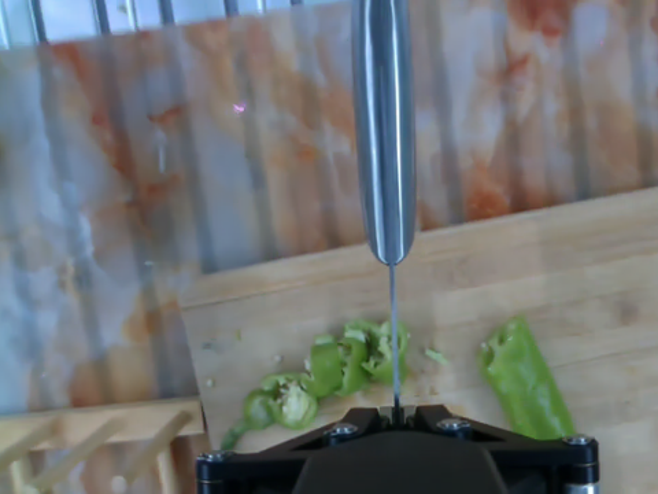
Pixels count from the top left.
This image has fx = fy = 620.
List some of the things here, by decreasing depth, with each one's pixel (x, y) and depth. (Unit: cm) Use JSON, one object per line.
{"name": "chopped green pepper piece", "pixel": [230, 439], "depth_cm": 38.6}
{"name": "chopped green pepper piece", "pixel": [359, 330], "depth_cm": 37.8}
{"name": "green pepper", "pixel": [379, 364], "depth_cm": 37.4}
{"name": "green pepper", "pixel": [292, 405], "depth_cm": 37.2}
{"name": "green pepper", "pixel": [512, 362], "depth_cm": 37.0}
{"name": "green pepper", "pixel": [257, 413], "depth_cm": 36.9}
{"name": "chopped green pepper piece", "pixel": [257, 412], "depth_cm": 36.9}
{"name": "green pepper", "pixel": [352, 349], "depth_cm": 36.8}
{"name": "green pepper", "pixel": [324, 364], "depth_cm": 36.2}

